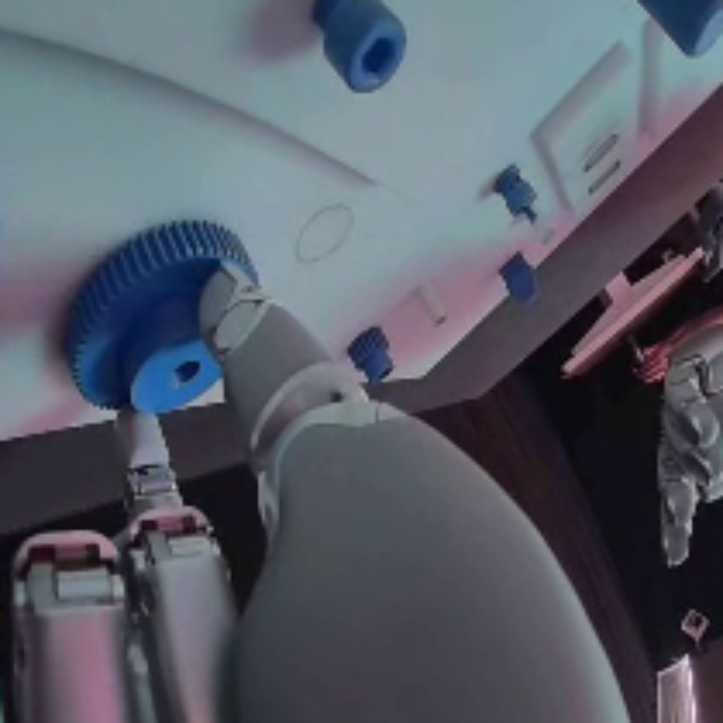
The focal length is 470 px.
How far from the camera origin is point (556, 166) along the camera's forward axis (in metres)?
0.224

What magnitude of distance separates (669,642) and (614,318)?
1703mm

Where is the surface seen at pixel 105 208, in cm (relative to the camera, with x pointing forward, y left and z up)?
(9.7, 5.7, 3.1)

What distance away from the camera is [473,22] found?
0.388 feet

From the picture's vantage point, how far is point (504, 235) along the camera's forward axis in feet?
0.892

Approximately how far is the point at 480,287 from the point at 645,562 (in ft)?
8.567

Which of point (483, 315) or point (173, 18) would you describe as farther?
point (483, 315)

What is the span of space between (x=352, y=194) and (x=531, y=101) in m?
0.082

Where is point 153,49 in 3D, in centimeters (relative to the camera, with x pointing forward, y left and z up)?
(7.1, 3.3, 4.5)

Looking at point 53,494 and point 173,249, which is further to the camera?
point 53,494

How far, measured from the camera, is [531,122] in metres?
0.189

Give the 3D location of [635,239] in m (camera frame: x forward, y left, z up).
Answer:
(0.512, -0.322, 0.125)

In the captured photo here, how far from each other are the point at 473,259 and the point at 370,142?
15.6cm

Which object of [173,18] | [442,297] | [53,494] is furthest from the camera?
[442,297]

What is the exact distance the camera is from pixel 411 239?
0.207 metres

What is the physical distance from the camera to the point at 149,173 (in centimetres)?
9.9

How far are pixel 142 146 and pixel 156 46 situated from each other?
26 millimetres

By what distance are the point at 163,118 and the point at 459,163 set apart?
0.121 meters

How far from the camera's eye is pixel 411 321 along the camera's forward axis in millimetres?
291

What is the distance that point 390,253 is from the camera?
0.204m

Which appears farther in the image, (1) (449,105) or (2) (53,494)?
(2) (53,494)

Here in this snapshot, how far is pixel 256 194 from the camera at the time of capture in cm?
12.8

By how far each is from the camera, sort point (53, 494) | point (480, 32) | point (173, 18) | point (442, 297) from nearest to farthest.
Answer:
point (173, 18) < point (480, 32) < point (53, 494) < point (442, 297)
